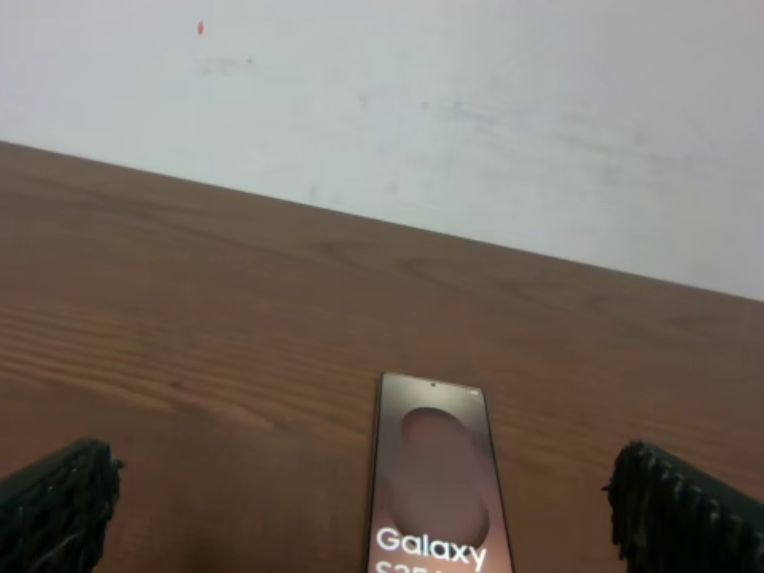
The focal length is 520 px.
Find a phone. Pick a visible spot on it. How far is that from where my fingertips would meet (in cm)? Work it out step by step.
Where the fingertips would meet: pixel (364, 470), depth ≈ 9.5 cm
Phone: pixel (438, 524), depth ≈ 27.1 cm
Ahead = object depth - fingertip depth = 27.1 - 9.5 = 17.6 cm
Right of the fingertips ≈ 3.7 cm
Down from the fingertips ≈ 9.1 cm
Distance = sqrt(ahead^2 + right^2 + down^2) = sqrt(17.6^2 + 3.7^2 + 9.1^2) = 20.2 cm
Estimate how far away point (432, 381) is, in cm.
36.6
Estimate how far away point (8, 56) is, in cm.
53.4
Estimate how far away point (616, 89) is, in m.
0.54
